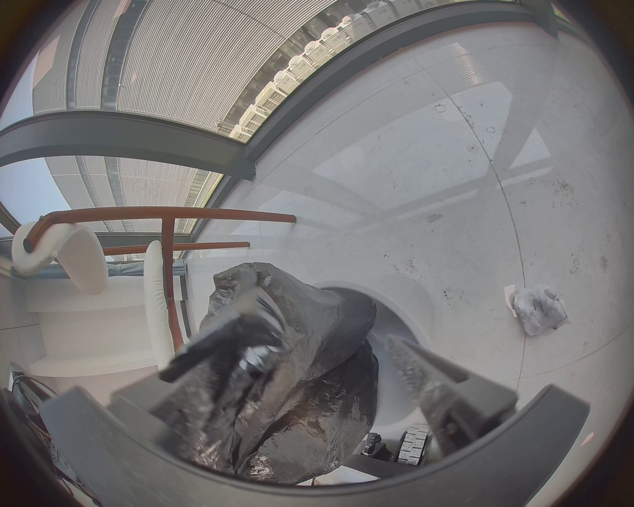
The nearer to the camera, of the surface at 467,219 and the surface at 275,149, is the surface at 467,219.
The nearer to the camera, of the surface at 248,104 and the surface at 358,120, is the surface at 358,120.
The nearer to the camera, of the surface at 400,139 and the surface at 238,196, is the surface at 400,139.
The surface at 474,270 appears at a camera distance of 27 cm.
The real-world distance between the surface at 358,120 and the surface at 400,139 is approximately 15 cm.
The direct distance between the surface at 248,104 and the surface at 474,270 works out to 90 cm.
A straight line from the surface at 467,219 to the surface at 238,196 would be 100 cm long.
